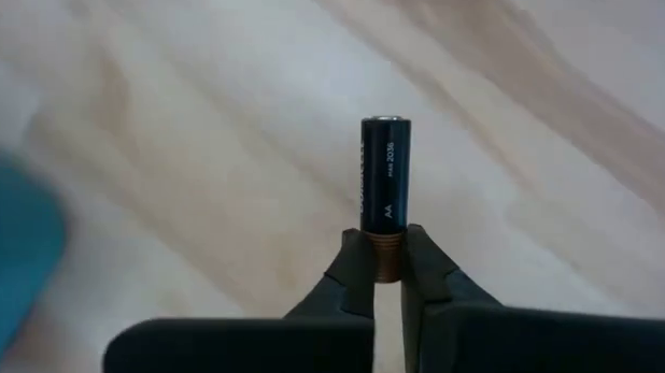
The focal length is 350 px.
What distance is the point at (369, 309) from the camera at, in millimeters?

63 millimeters

How far from the point at (160, 96) is the point at (553, 234), in millimeters?

184 millimeters

How far does the camera sit from the point at (157, 250), in millimeters?

166 millimeters

